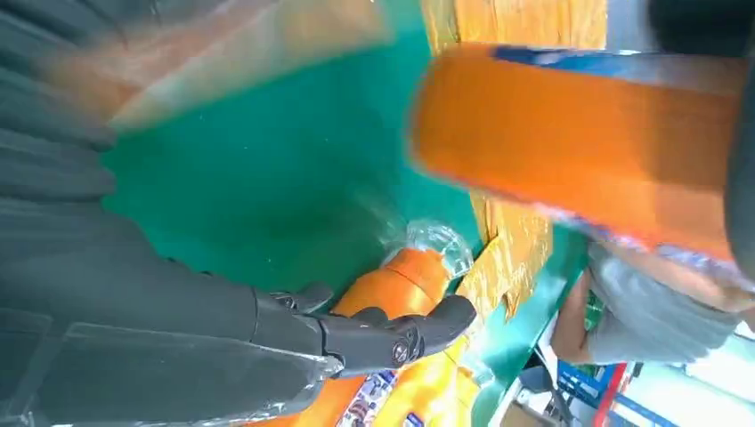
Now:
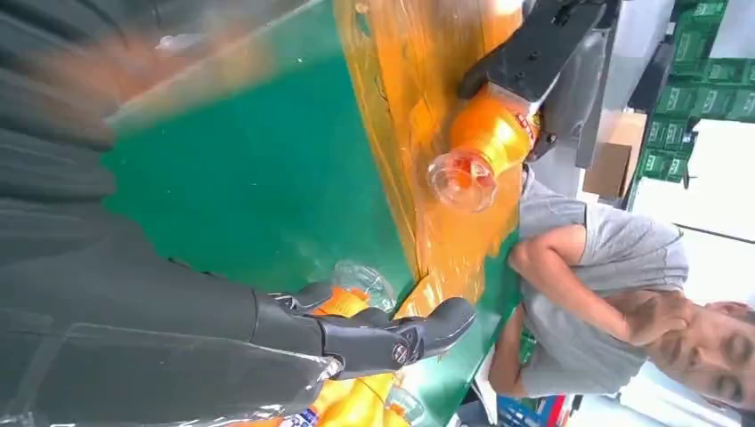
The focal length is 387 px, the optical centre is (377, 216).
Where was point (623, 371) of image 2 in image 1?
[708, 340]
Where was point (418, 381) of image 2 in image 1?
[483, 345]
